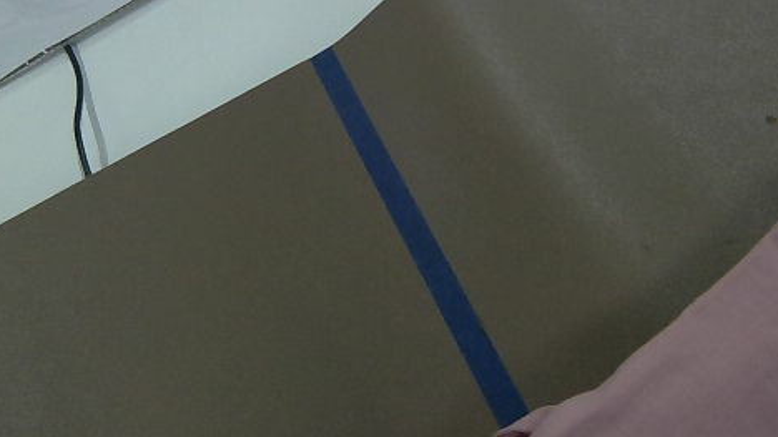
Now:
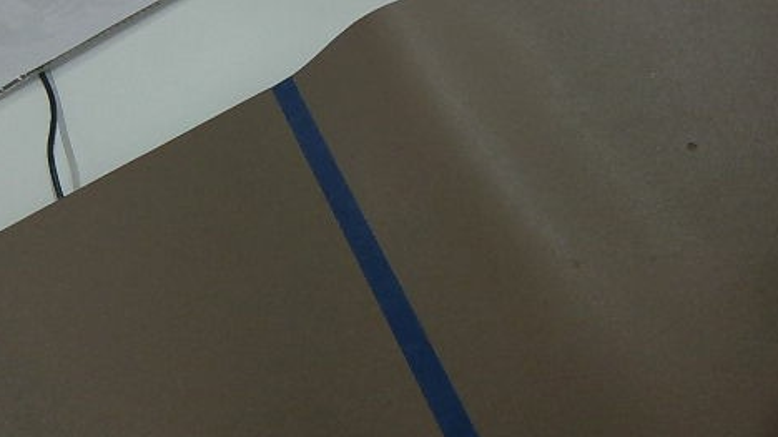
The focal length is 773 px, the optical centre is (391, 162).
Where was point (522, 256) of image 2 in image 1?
[585, 239]
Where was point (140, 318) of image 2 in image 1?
[175, 302]
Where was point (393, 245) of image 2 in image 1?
[443, 226]
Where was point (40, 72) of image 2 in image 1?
[65, 45]
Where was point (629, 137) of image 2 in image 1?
[700, 110]
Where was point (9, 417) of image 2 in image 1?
[39, 405]
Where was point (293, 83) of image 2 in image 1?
[333, 54]
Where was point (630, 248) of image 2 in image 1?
[705, 231]
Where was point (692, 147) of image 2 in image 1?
[771, 120]
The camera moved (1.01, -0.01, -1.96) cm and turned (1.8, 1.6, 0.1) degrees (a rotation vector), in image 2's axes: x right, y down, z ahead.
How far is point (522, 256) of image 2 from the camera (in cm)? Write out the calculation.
In image 1: (585, 239)
Lens distortion: small
Corrected for the turn = (585, 239) rotated by (-1.8, -1.6, -0.1) degrees = (563, 263)
Disparity in x = 563 - 522 = 41 px
Pixels from centre = 563 - 391 = 172 px
Depth = (focal length * move right - pixels from centre * move ahead) / disparity = (773 * 1.01 - 172 * (-1.96)) / 41 = (780.73 - (-337.12)) / 41 = 1117.85 / 41 = 27.3 cm
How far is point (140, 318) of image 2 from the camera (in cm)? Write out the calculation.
In image 1: (175, 302)
Lens distortion: small
Corrected for the turn = (175, 302) rotated by (-1.8, -1.6, -0.1) degrees = (150, 329)
Disparity in y = 329 - 318 = 11 px
Pixels from centre = 329 - 162 = 167 px
Depth = (focal length * move down - pixels from centre * move ahead) / disparity = (773 * (-0.01) - 167 * (-1.96)) / 11 = (-7.73 - (-327.32)) / 11 = 319.59 / 11 = 29.1 cm
